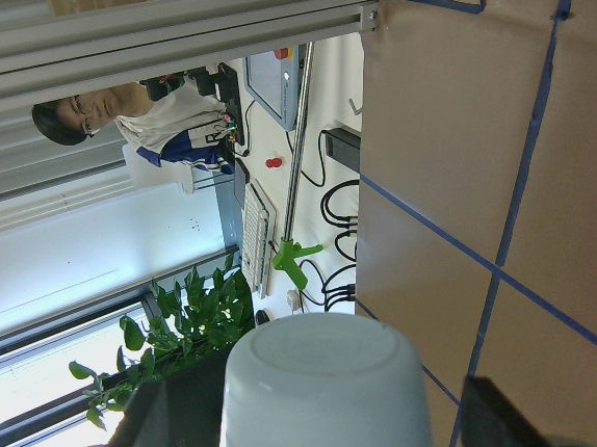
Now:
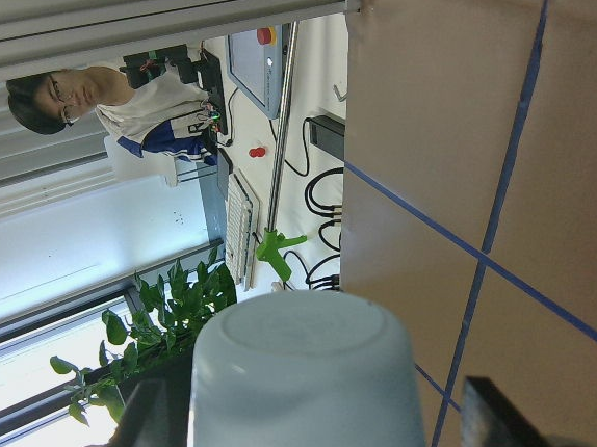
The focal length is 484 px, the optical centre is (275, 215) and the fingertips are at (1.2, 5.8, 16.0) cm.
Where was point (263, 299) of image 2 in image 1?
[286, 322]
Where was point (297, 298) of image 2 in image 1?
[317, 321]
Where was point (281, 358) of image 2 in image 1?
[302, 377]
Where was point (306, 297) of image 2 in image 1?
[325, 320]
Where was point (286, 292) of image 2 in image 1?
[306, 315]
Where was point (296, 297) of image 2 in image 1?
[316, 320]
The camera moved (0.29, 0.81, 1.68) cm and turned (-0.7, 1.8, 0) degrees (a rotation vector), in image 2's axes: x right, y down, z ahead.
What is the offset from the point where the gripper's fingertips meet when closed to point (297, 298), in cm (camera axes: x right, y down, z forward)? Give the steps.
In image 1: (317, 321)
Lens distortion: small
Without the rotation = (317, 321) rotated by (0.7, -1.8, 0) degrees = (302, 315)
Disparity in y = 315 − 298 = 17 px
Pixels from centre = 315 − 215 = 100 px
Depth = (focal length × move down − pixels from centre × move ahead) / disparity = (484 × 0.81 − 100 × 1.68) / 17 = (392.04 − 168) / 17 = 224.04 / 17 = 13.2 cm
Right of the camera = (x − centre x) × depth / focal length = (297 − 275) × 13.2 / 484 = 0.6 cm
Down from the camera = (y − centre y) × depth / focal length = (298 − 215) × 13.2 / 484 = 2.3 cm
From the fingertips = (right, down, depth) − fingertips = (0.6, 2.3, 13.2) − (1.2, 5.8, 16.0) = (-0.6, -3.5, -2.8) cm
Between the fingers? no
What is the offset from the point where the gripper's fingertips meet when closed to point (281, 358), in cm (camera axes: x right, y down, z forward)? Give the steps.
In image 1: (302, 377)
Lens distortion: small
Without the rotation = (302, 377) rotated by (0.7, -1.8, 0) degrees = (287, 370)
Disparity in y = 370 − 358 = 12 px
Pixels from centre = 370 − 215 = 155 px
Depth = (focal length × move down − pixels from centre × move ahead) / disparity = (484 × 0.81 − 155 × 1.68) / 12 = (392.04 − 260.4) / 12 = 131.64 / 12 = 11.0 cm
Right of the camera = (x − centre x) × depth / focal length = (281 − 275) × 11.0 / 484 = 0.1 cm
Down from the camera = (y − centre y) × depth / focal length = (358 − 215) × 11.0 / 484 = 3.2 cm
From the fingertips = (right, down, depth) − fingertips = (0.1, 3.2, 11.0) − (1.2, 5.8, 16.0) = (-1.1, -2.6, -5.0) cm
Between the fingers? no
